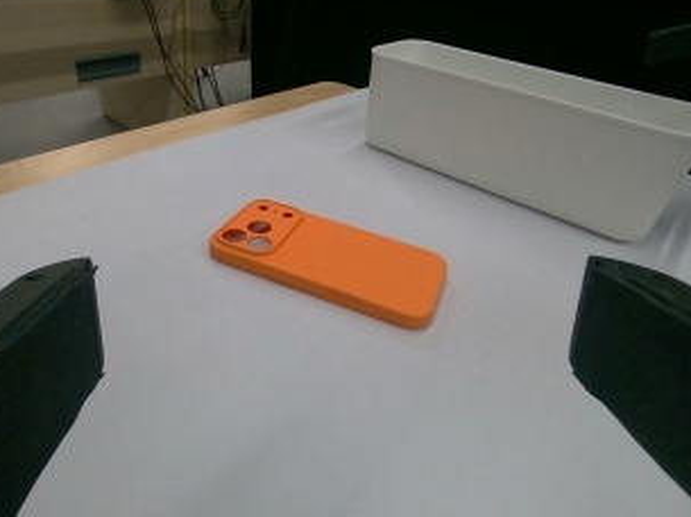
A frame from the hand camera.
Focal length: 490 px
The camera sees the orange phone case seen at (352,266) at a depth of 31.8 cm.
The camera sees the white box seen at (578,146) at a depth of 37.5 cm.
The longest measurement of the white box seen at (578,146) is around 25.7 cm.
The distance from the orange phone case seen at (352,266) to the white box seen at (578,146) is 21.1 cm.
